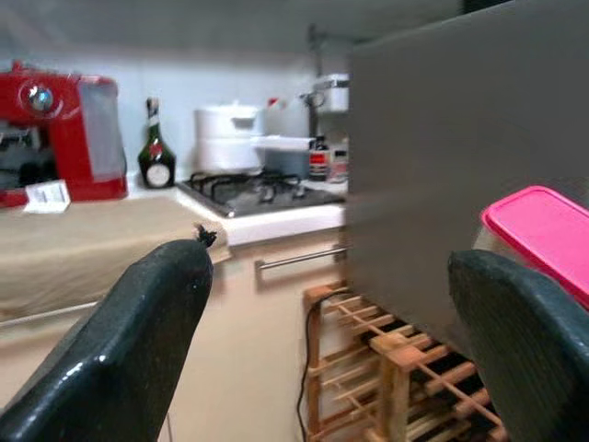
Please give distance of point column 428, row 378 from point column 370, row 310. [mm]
Estimated: 170 millimetres.
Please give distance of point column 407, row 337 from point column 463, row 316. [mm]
Estimated: 565 millimetres.
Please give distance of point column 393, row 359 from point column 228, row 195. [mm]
Estimated: 468 millimetres.
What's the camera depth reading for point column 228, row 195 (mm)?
Looks like 805 millimetres.
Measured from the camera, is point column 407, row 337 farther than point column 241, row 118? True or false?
false
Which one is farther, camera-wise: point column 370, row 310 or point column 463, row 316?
Farther: point column 370, row 310
